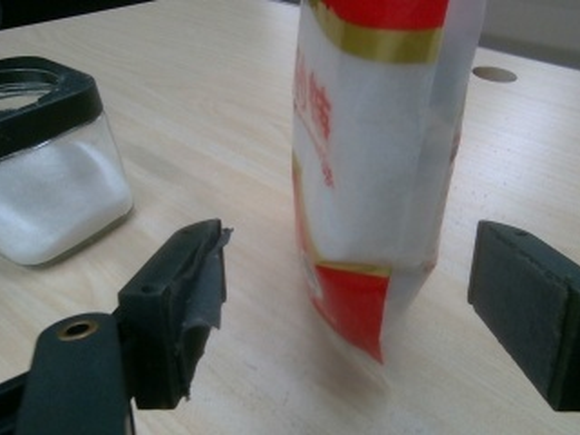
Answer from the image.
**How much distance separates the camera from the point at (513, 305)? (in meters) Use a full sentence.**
Seen from the camera, the point at (513, 305) lies at a depth of 0.082 meters.

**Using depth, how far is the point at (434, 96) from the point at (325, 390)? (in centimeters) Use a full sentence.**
The vector from the point at (434, 96) to the point at (325, 390) has a length of 12.9 centimeters.

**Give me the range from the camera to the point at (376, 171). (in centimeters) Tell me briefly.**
The point at (376, 171) is at a depth of 10.1 centimeters.

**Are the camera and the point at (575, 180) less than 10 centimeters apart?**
Nope

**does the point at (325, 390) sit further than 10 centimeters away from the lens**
Yep

